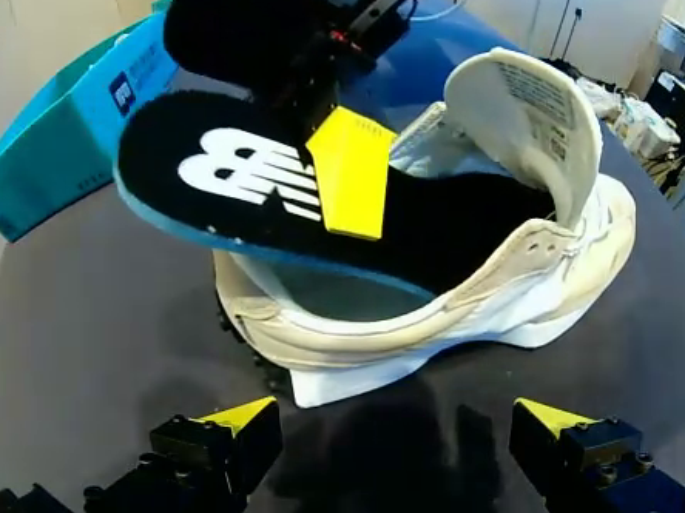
The estimated depth of the shoe at (523, 265) from the camera is 111 millimeters.
In the real scene, the shoe at (523, 265) and point (560, 450) are separated by 72 millimeters, point to point.
From the viewpoint of this photo, point (431, 342) is 126 millimeters away.
